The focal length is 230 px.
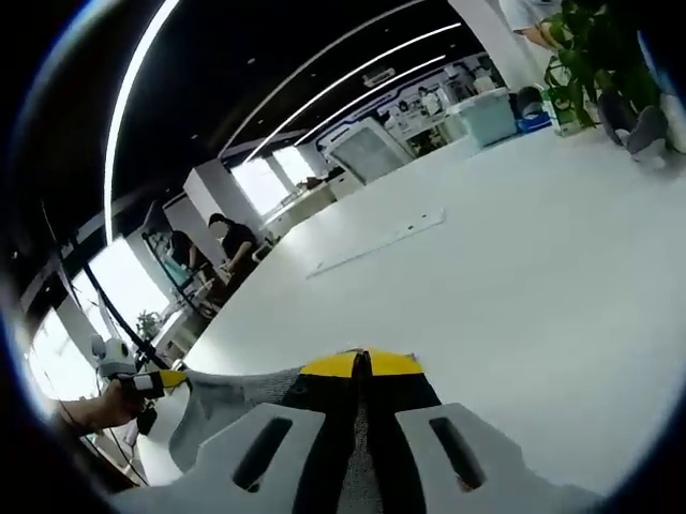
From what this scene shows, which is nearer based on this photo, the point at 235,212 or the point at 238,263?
the point at 238,263

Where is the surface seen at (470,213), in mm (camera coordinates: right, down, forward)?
(162, -50, 291)

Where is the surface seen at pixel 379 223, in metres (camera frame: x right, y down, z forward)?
(0.049, -0.053, 0.465)

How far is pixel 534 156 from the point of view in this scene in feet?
0.978

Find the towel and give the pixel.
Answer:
(236, 391)

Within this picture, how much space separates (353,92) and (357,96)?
166mm

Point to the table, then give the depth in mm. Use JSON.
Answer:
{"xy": [515, 236], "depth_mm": 199}

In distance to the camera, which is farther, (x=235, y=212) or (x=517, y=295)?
(x=235, y=212)

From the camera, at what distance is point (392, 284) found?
0.267m

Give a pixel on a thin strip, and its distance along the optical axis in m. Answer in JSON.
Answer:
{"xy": [375, 244], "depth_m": 0.390}

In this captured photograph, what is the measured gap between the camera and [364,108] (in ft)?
16.345

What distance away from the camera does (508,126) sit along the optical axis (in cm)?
43.9

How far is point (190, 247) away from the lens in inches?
83.19

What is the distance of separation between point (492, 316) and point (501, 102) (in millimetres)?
576

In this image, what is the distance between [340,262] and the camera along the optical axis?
41.3cm

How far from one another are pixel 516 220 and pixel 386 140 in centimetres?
84.7

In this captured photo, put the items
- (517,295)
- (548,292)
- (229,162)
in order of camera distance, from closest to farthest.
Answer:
(548,292) → (517,295) → (229,162)

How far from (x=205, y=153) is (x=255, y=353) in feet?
14.833

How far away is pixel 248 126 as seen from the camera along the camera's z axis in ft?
12.146

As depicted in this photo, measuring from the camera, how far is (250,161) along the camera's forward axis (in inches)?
188.55
